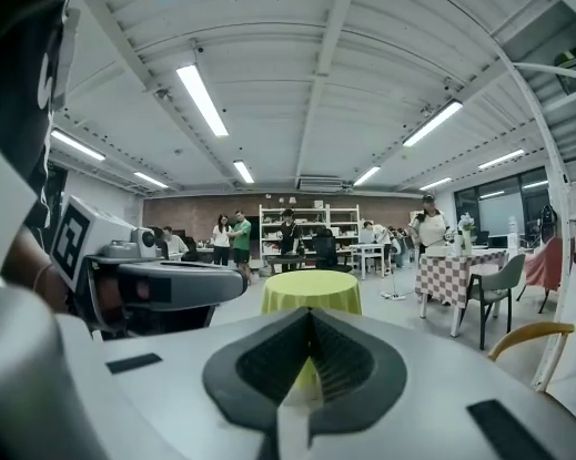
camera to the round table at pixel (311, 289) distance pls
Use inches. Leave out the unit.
35.1
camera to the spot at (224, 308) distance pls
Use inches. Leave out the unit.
92.1
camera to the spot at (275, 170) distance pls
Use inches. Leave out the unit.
177.0
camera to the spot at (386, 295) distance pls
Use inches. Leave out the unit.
89.8
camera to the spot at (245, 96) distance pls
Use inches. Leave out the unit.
77.4
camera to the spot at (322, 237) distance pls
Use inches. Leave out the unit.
126.2
